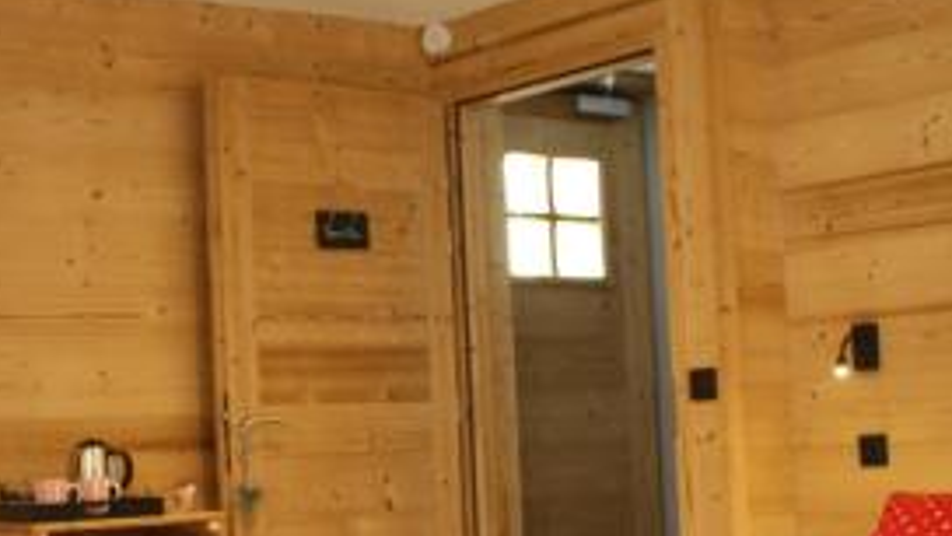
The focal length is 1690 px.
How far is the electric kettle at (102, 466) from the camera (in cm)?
491.0
